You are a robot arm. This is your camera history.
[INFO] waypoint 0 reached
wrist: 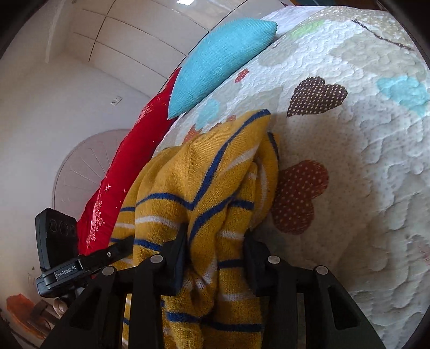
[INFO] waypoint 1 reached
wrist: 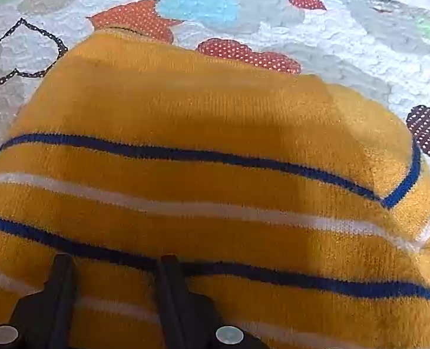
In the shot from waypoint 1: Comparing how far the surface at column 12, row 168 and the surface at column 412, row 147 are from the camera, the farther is the surface at column 412, row 147.
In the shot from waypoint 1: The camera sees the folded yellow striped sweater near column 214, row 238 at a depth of 11.5 centimeters.
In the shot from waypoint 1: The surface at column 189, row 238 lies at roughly 11.5 centimeters from the camera.
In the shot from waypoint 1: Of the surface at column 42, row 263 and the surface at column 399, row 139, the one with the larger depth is the surface at column 399, row 139.
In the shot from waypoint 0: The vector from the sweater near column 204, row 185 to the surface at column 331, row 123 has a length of 12.0 centimeters.
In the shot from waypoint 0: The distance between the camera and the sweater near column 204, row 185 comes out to 10.6 centimeters.
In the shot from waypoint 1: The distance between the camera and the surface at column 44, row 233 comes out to 11.0 centimeters.
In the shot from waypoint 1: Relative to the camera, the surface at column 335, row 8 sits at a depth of 36.8 centimeters.
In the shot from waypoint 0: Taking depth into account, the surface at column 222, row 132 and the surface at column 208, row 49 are 37.5 centimeters apart.
